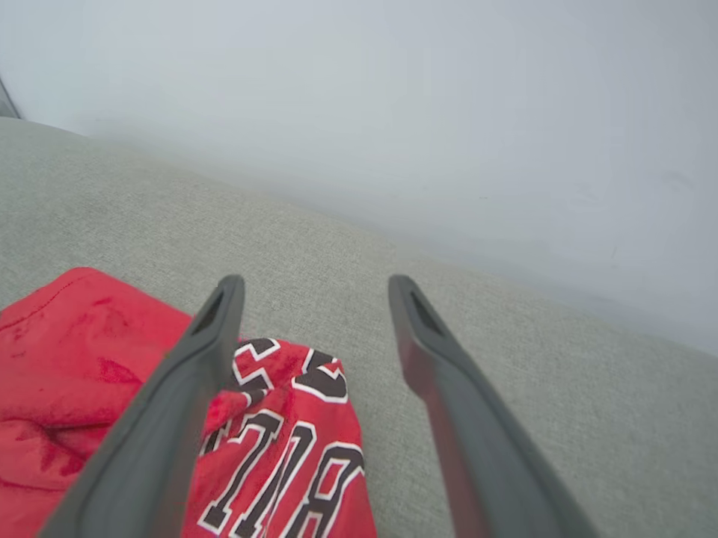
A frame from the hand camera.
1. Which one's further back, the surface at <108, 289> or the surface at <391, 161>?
The surface at <391, 161>.
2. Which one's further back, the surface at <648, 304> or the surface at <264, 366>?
The surface at <648, 304>.
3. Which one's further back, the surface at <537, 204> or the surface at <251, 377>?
The surface at <537, 204>.
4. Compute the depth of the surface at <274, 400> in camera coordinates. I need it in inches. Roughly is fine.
8 inches.
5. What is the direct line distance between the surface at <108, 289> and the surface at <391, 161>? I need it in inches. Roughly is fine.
15 inches.
